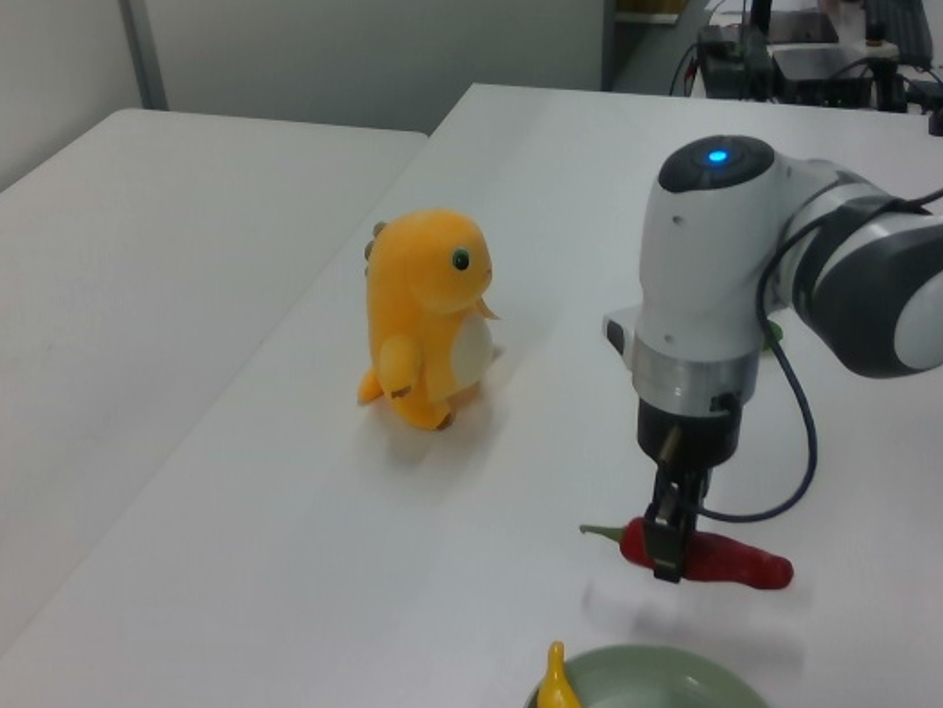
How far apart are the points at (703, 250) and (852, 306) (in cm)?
9.5
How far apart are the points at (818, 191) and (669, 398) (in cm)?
16.8
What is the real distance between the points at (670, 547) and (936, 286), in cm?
27.4
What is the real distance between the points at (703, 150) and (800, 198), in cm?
7.2
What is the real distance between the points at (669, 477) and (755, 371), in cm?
10.3
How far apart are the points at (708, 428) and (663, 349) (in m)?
0.07
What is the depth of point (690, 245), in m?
0.69
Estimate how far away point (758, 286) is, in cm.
71.0
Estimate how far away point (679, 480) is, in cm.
80.5
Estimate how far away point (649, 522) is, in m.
0.80
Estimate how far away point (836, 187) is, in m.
0.72
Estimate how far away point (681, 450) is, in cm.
79.0
